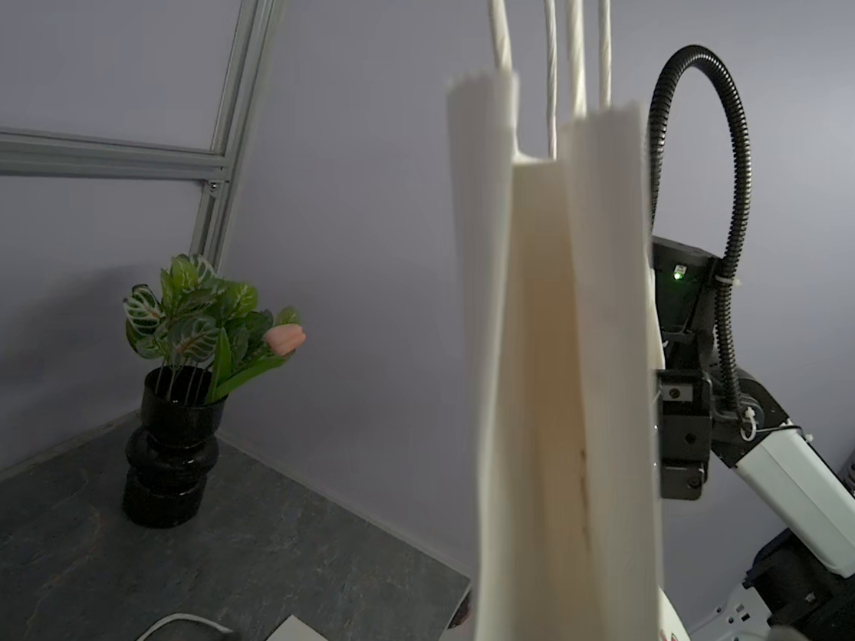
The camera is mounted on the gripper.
> Which way should the camera turn, left or right, for the black vase to leave the frame before whatever is at the centre of the current view does?
Right.
> If the image is revealed gradually from the bottom up, which of the potted plant or the black vase appears last?
The potted plant.
> After spinning the image half a turn, is the potted plant on the right-hand side?
Yes.
> If the photo is cropped starting at the lower edge, would the potted plant be removed before the black vase?
No.
> Cutting the print down the middle and keeping only the right piece, would you still have most of the black vase?
No.
> Would the potted plant appear on the left or right if this photo were shown mirrored?
Right.
